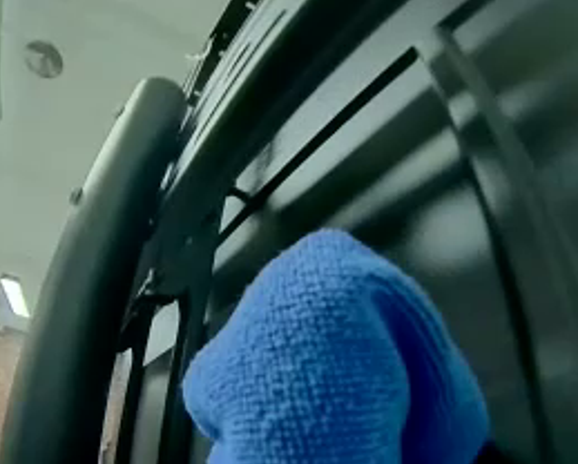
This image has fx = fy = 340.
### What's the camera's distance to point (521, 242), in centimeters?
Looks like 10.0 centimeters.

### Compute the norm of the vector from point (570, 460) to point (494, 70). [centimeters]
About 15.7 centimeters, straight-line.

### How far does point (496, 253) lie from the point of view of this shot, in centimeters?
Depth: 10.6 centimeters.

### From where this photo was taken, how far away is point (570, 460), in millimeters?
Roughly 59 millimeters from the viewpoint.

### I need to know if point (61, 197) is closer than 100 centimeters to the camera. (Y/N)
N

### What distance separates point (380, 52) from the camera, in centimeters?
It's roughly 23.2 centimeters from the lens.

